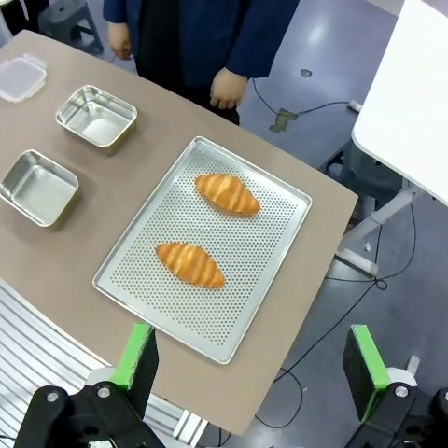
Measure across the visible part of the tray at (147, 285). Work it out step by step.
Real size ≈ 31.2 cm
Opposite edges: (140, 209), (271, 284)
Size in the image = √((271 − 140)² + (284 − 209)²) = 151 px
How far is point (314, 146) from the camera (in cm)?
192.1
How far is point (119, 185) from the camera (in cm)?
69.1
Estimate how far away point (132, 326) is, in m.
0.604
